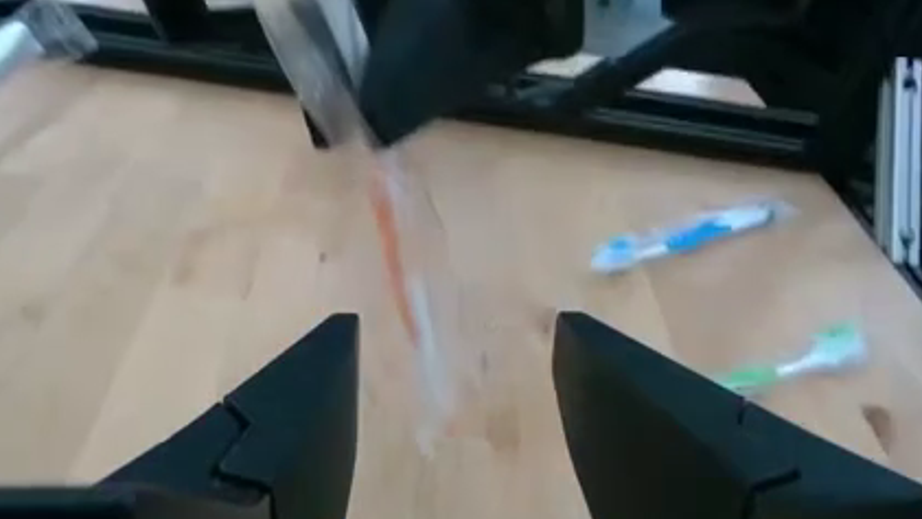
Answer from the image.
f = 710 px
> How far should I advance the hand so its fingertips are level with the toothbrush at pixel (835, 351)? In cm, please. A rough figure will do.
About 25 cm
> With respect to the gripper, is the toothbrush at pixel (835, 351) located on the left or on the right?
Right
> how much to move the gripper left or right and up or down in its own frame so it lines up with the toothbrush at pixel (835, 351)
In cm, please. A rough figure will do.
24 cm right / 15 cm down
